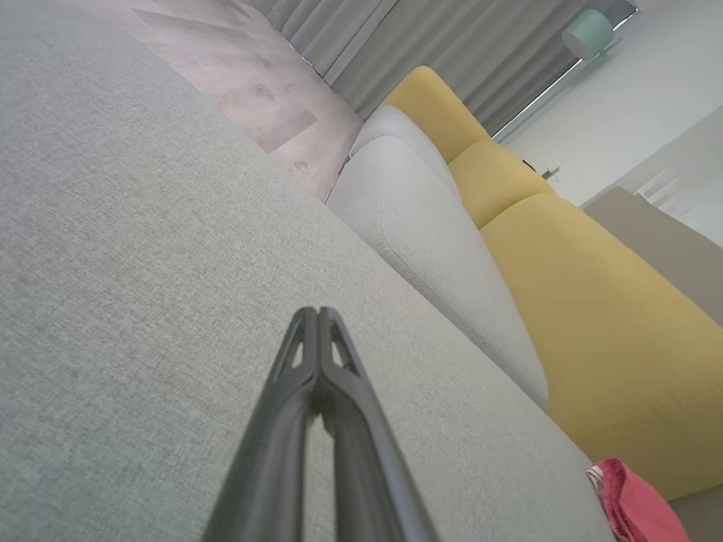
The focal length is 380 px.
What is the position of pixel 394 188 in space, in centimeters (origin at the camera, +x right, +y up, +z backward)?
(7.3, 19.1, -89.3)

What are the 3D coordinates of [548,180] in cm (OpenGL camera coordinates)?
(105.6, 51.5, -227.6)

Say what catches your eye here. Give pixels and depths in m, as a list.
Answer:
- garment (636,509): 0.457 m

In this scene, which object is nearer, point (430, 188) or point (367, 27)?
point (430, 188)

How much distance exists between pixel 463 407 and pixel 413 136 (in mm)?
1815

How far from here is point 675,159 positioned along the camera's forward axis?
1754 mm

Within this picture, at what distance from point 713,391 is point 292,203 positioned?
0.824 meters

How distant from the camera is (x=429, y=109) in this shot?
8.810 feet

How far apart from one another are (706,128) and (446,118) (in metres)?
1.396

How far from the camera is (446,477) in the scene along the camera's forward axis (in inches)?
9.76

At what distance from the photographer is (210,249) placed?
0.215m

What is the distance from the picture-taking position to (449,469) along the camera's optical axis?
0.256m

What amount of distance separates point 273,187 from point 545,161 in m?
2.523

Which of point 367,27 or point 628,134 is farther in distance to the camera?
point 367,27

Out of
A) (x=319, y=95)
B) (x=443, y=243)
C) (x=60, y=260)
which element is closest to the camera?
(x=60, y=260)

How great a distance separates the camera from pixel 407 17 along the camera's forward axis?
10.403ft

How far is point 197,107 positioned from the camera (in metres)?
0.345

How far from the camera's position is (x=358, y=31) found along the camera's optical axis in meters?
3.185
